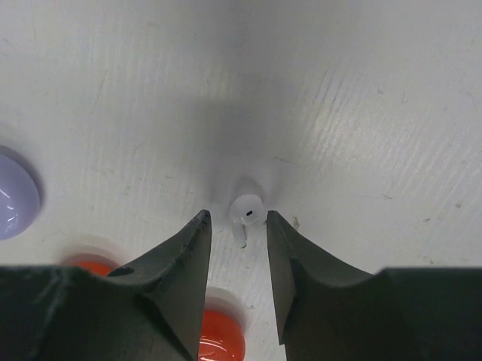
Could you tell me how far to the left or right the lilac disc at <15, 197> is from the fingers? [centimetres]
left: 11.2 cm
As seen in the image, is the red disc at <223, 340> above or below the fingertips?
below
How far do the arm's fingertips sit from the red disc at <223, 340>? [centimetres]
7.8 cm
